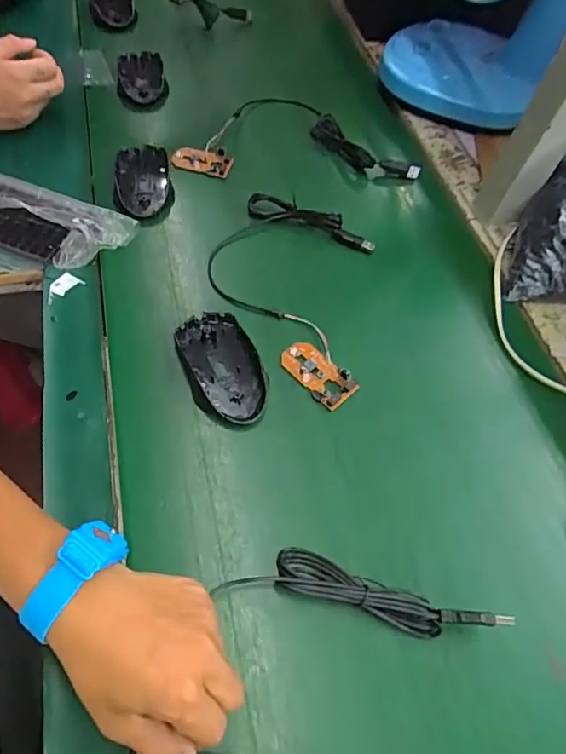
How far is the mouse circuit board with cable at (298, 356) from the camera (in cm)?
50.2
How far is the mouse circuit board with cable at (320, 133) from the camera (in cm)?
63.7
